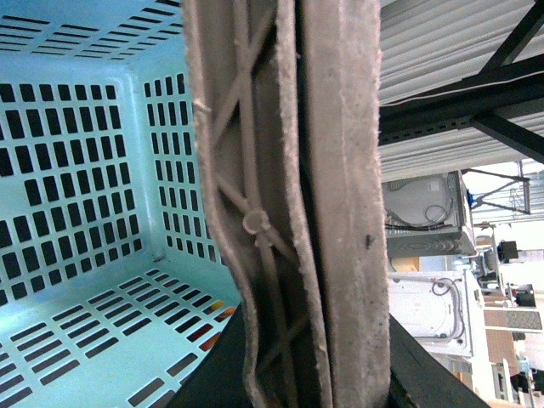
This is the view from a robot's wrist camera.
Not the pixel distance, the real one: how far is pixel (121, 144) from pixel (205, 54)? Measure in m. 0.293 m
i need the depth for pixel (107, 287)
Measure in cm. 33.9 cm
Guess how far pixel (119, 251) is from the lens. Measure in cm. 34.6 cm
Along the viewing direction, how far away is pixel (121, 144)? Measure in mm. 330 mm
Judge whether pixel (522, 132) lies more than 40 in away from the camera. no
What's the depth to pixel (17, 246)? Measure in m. 0.278 m
